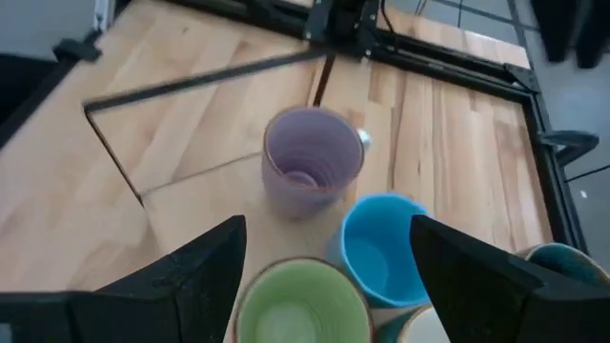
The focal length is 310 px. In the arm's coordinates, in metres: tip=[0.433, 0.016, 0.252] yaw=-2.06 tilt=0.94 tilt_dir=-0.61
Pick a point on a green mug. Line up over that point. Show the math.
Green mug: at (301, 305)
Going straight down, the gripper lands at: (274, 315)
Offset right in the image ≈ 0.024 m
Offset up in the image ≈ 0.008 m
Image right, in the arm's axes = (cos(yaw), sin(yaw)) = (cos(-2.06), sin(-2.06)) = (-0.470, -0.883)
Image up, in the arm's axes = (-sin(yaw), cos(yaw)) = (0.883, -0.470)
Move = offset right × image right + offset up × image up = 0.024 × (-0.470, -0.883) + 0.008 × (0.883, -0.470) = (-0.004, -0.025) m
Target = tip + move = (0.433, 0.016) + (-0.004, -0.025) = (0.429, -0.009) m
Distance to move = √((-0.004)² + (-0.025)²) = 0.025 m
Lined up already (within 0.02 m)? 0.025 ≥ 0.02, so no
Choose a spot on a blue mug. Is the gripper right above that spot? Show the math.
Blue mug: at (369, 248)
Going straight down, the gripper lands at: (274, 315)
Offset right in the image ≈ 0.097 m
Offset up in the image ≈ 0.067 m
Image right, in the arm's axes = (cos(yaw), sin(yaw)) = (cos(-2.06), sin(-2.06)) = (-0.470, -0.883)
Image up, in the arm's axes = (-sin(yaw), cos(yaw)) = (0.883, -0.470)
Move = offset right × image right + offset up × image up = 0.097 × (-0.470, -0.883) + 0.067 × (0.883, -0.470) = (0.014, -0.117) m
Target = tip + move = (0.433, 0.016) + (0.014, -0.117) = (0.447, -0.101) m
Distance to move = √(0.014² + (-0.117)²) = 0.118 m
Lined up (within 0.02 m)? 0.118 ≥ 0.02, so no
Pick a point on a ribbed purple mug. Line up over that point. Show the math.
Ribbed purple mug: at (315, 147)
Going straight down, the gripper lands at: (274, 315)
Offset right in the image ≈ 0.027 m
Offset up in the image ≈ 0.151 m
Image right, in the arm's axes = (cos(yaw), sin(yaw)) = (cos(-2.06), sin(-2.06)) = (-0.470, -0.883)
Image up, in the arm's axes = (-sin(yaw), cos(yaw)) = (0.883, -0.470)
Move = offset right × image right + offset up × image up = 0.027 × (-0.470, -0.883) + 0.151 × (0.883, -0.470) = (0.121, -0.095) m
Target = tip + move = (0.433, 0.016) + (0.121, -0.095) = (0.554, -0.079) m
Distance to move = √(0.121² + (-0.095)²) = 0.154 m
Lined up already (within 0.02 m)? 0.154 ≥ 0.02, so no
